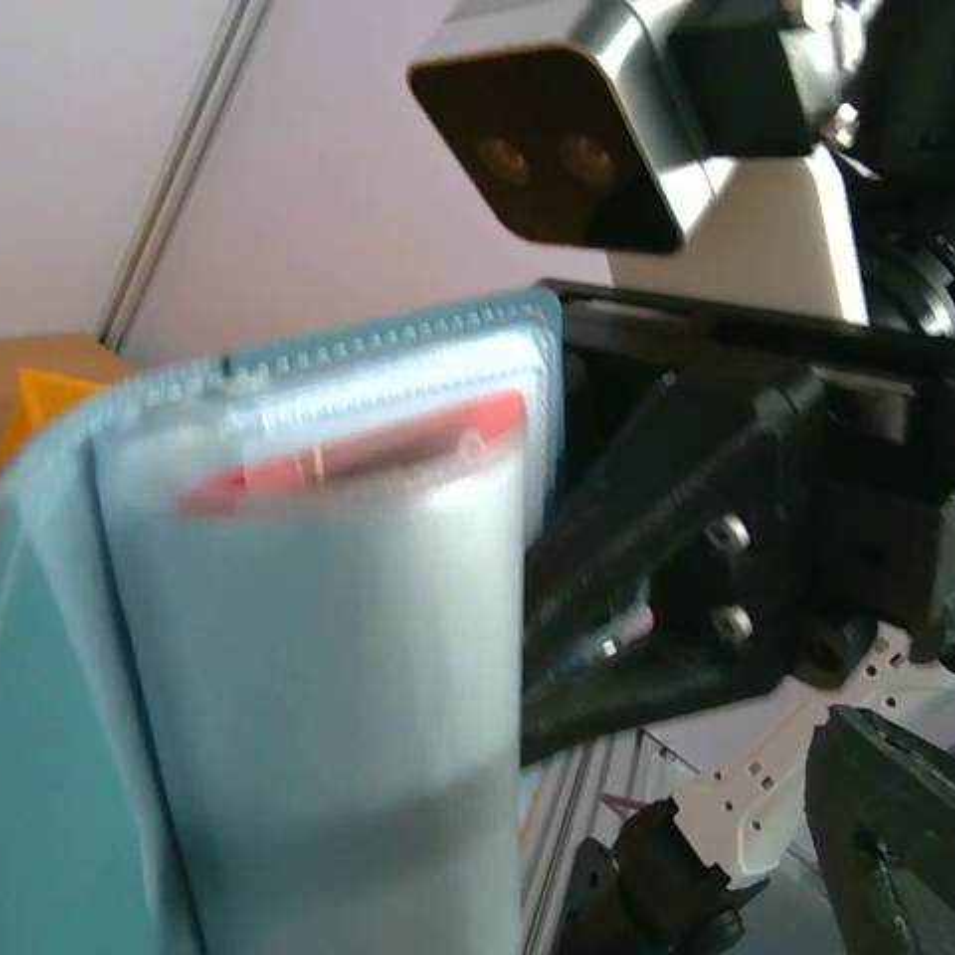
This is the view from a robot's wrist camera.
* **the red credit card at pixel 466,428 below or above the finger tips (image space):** Above.
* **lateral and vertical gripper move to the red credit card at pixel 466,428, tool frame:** 3 millimetres right, then 32 millimetres up.
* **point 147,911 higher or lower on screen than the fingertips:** Lower.
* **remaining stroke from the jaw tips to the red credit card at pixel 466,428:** 24 millimetres.
